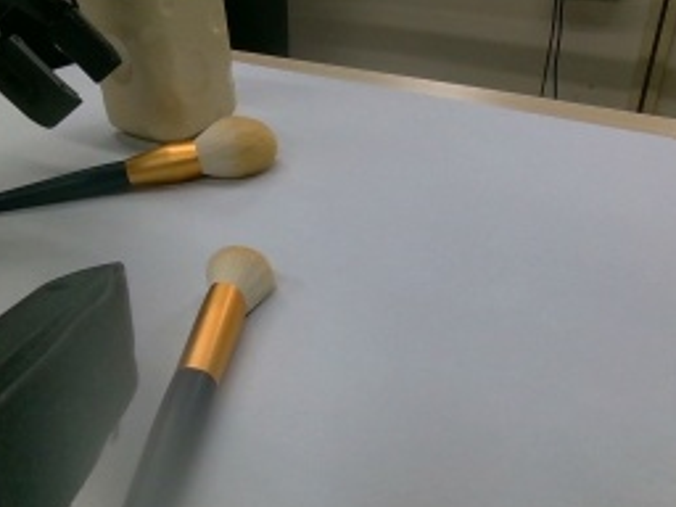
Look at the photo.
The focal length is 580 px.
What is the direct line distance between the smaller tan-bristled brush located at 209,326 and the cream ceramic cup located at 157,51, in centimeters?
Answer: 23.7 cm
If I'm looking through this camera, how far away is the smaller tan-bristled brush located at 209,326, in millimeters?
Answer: 231 mm
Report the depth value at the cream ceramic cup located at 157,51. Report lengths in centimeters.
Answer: 38.6 cm
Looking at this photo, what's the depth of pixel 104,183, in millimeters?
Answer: 362 mm
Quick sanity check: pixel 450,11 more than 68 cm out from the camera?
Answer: yes
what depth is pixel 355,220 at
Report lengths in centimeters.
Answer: 32.6 cm
